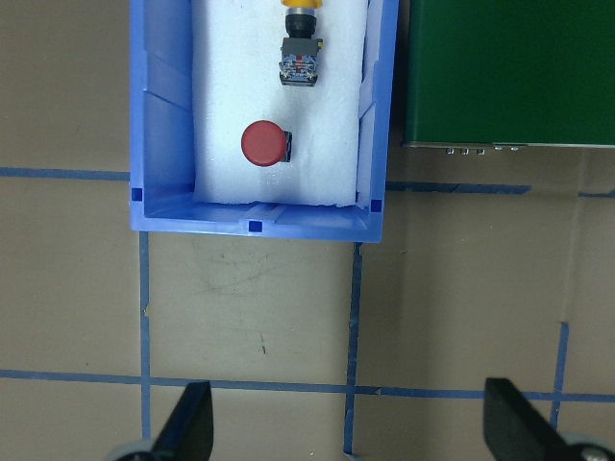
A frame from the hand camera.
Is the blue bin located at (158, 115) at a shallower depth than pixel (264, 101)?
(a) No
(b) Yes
(b)
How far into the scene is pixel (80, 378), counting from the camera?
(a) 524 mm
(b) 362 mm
(a)
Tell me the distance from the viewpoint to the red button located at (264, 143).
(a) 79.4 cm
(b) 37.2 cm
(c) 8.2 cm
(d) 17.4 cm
(b)
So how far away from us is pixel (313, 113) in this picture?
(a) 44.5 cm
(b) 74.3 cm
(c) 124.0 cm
(a)
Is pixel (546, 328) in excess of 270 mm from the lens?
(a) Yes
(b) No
(a)
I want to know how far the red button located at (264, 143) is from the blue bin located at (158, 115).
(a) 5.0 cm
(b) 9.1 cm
(b)
